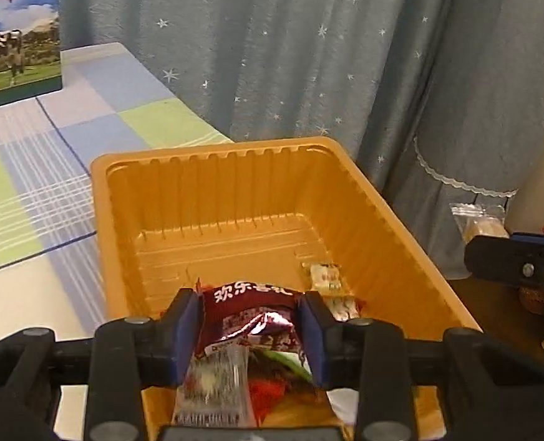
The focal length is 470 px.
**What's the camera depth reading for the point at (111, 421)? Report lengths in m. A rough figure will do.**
The point at (111, 421) sits about 0.06 m away.

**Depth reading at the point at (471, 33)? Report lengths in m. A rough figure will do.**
The camera is 1.05 m from the point at (471, 33).

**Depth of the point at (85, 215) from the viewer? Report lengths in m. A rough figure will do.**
Looks like 0.38 m.

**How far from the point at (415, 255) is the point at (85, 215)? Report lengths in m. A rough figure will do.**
That's roughly 0.27 m.

